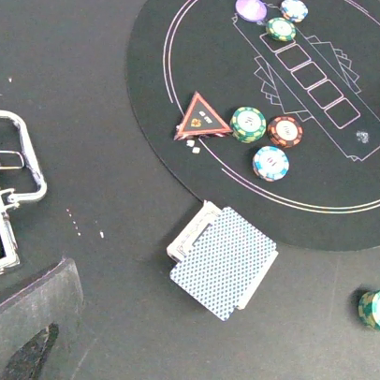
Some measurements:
Suppose you drive the end effector forward by 30 cm. Would you still come up short of the grey-blue card deck seen at (x=224, y=260)? Answer in JSON.
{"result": false}
Is my end effector aligned on the red triangle marker seen at (x=201, y=116) inside 5 cm? Answer in JSON.
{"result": false}
Which side would I find the grey-blue card deck seen at (x=224, y=260) on relative to my fingers, left or right? Answer in JSON.
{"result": "left"}
What's the approach distance from the fingertips to the red triangle marker seen at (x=201, y=116)? Answer in cm. Answer in JSON.
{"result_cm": 33.4}
